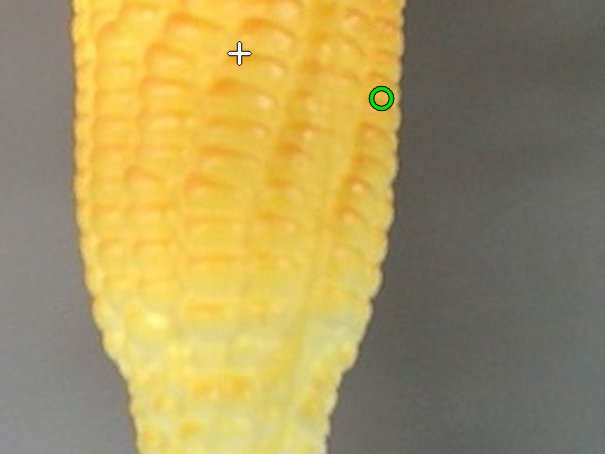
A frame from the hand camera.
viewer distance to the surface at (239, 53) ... 114 millimeters
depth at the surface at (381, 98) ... 126 millimeters
